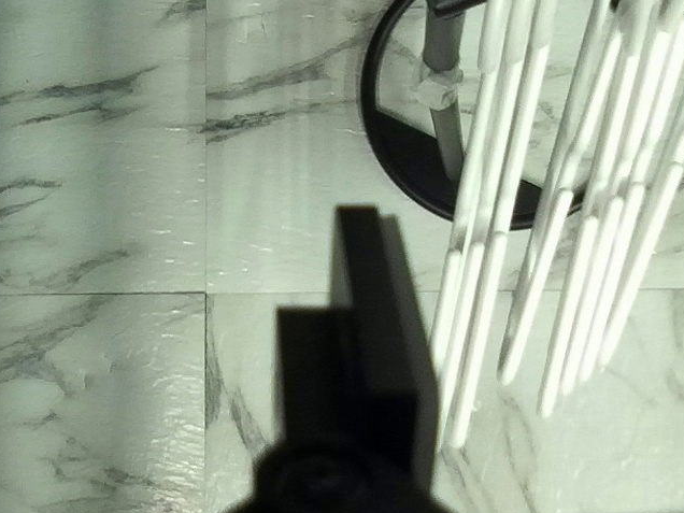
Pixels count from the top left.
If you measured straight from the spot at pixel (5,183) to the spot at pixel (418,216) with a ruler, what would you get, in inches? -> 10.0
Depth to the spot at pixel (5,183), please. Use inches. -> 28.1
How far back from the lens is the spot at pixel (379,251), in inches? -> 5.4
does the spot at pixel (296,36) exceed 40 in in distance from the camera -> nope
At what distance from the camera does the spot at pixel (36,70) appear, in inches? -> 28.2
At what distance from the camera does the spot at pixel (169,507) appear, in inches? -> 26.8
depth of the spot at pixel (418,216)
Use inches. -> 26.7
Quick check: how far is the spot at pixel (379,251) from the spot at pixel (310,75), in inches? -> 22.3
